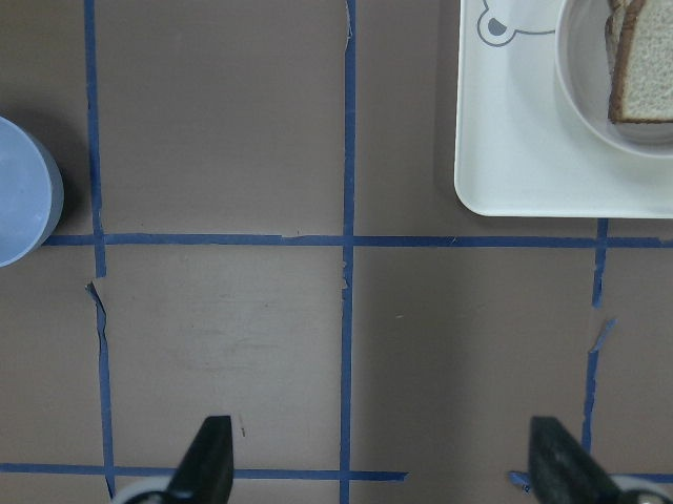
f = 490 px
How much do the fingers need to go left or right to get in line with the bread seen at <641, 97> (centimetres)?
24.4 to the right
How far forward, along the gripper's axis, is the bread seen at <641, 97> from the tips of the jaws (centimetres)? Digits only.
27.7
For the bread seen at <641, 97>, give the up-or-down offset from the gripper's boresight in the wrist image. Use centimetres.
16.2 up
